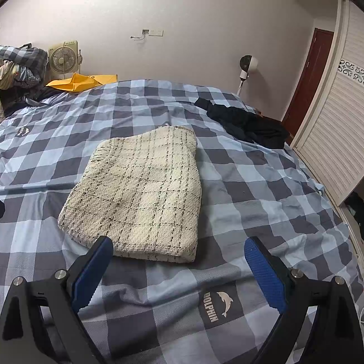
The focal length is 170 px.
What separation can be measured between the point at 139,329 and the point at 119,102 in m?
0.86

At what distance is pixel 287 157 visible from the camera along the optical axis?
0.63 meters

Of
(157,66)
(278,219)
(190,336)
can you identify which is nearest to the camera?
(190,336)

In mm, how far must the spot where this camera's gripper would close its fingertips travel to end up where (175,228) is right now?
142

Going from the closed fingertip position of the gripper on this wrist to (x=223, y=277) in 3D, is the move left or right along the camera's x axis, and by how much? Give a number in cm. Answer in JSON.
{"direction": "right", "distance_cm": 7.4}

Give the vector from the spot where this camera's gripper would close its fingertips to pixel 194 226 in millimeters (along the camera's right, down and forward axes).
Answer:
(23, 32, 157)

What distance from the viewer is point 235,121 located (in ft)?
2.30

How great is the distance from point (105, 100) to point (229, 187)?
71.4 cm

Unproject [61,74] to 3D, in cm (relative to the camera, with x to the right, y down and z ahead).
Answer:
(-139.9, -129.5, 136.2)

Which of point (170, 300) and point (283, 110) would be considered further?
point (283, 110)

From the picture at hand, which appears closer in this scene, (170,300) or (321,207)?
(170,300)

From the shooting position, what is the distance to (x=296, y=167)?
1.934ft

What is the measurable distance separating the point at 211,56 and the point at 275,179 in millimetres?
2018

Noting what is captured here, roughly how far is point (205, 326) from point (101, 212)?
0.26m

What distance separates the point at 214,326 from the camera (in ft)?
0.69

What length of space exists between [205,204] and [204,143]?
0.26m

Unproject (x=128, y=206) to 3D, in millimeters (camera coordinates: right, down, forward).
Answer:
(-92, 42, 288)

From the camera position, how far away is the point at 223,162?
0.51m

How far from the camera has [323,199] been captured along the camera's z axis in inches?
19.13

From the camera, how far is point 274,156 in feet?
1.99

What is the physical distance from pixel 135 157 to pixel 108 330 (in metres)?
0.35

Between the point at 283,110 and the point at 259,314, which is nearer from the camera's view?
the point at 259,314

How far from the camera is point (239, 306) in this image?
235 millimetres

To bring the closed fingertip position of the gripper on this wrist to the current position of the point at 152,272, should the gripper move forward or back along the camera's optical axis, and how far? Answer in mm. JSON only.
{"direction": "forward", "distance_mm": 132}

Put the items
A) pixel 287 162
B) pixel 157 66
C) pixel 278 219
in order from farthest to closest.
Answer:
pixel 157 66 → pixel 287 162 → pixel 278 219

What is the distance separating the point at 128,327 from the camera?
18.3 cm

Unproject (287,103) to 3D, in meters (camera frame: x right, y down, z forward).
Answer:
(1.779, -1.350, 2.293)
